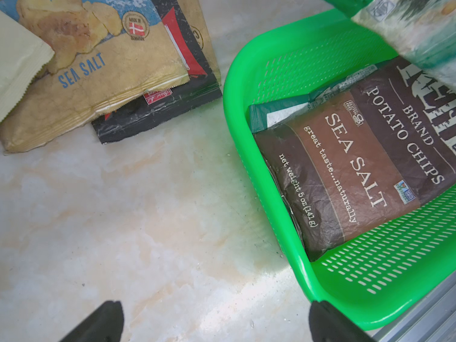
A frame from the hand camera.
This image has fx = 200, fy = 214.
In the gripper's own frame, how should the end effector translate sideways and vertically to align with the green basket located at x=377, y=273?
17.5 cm right and 7.9 cm down

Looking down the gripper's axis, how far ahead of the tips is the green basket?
9.1 cm

